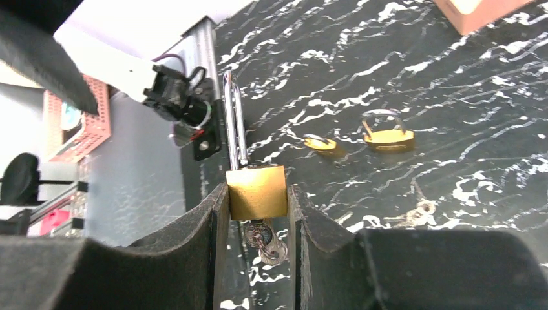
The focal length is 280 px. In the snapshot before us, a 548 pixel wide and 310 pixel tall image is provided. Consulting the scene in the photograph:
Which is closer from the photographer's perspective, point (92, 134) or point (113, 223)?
point (113, 223)

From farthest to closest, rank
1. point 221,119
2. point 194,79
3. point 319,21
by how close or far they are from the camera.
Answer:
point 194,79 → point 221,119 → point 319,21

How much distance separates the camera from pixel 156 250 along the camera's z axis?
0.065 m

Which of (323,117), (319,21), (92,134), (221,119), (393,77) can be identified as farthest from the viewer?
(92,134)

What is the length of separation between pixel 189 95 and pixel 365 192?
373mm

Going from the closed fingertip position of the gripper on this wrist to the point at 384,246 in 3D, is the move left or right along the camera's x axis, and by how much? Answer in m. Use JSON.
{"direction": "right", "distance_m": 0.021}

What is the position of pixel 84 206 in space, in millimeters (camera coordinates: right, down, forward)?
(-531, 138, 777)

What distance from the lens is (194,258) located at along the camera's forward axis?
0.078 metres

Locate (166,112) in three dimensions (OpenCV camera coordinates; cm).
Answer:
(-19.8, -8.4, 51.2)

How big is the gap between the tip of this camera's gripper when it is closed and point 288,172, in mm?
313

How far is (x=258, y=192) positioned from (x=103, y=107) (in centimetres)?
88.4

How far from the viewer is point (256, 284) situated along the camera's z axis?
427 mm

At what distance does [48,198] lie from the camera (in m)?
1.900

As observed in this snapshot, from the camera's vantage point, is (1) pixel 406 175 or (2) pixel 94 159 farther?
(2) pixel 94 159

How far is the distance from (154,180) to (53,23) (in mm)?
514

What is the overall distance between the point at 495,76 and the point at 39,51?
1.481 ft

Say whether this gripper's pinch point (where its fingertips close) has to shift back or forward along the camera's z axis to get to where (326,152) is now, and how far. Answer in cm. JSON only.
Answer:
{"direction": "forward", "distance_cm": 26.7}

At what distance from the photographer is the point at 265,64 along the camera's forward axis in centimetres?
57.2

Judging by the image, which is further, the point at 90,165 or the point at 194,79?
the point at 90,165

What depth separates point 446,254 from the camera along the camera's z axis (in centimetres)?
3.2

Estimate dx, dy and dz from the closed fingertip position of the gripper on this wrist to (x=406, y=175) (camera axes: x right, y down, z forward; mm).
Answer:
(181, 5, 216)

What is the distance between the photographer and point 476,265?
3.1cm

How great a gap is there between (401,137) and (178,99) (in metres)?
0.378

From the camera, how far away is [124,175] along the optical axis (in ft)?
2.358

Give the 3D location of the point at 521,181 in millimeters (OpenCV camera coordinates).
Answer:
(270, 26, 303)

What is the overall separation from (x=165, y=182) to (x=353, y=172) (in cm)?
41.8

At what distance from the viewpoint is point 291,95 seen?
51.0 centimetres
